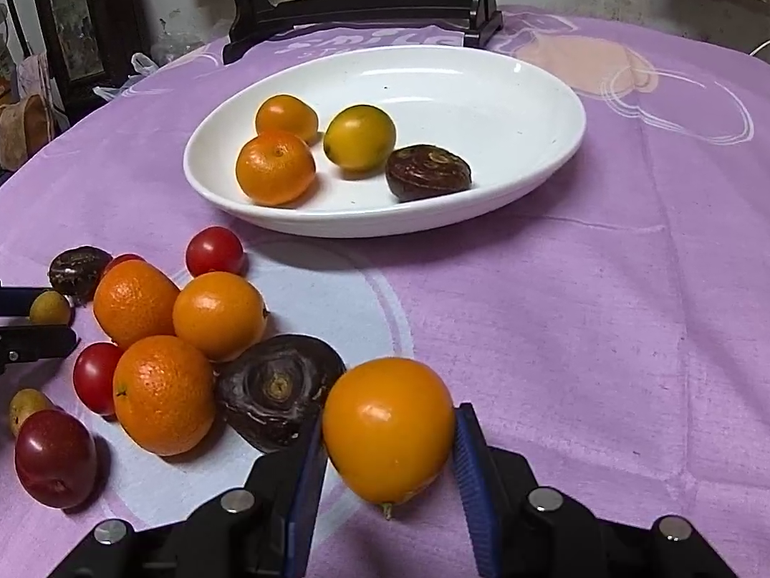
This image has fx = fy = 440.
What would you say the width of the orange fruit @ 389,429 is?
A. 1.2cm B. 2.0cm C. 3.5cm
C
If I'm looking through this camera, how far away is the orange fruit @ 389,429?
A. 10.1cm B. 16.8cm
A
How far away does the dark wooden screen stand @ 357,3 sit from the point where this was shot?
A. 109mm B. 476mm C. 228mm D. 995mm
B
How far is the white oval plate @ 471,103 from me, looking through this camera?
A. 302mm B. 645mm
A
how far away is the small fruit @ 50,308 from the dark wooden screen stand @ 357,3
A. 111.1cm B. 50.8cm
B
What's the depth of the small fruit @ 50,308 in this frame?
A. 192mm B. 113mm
A
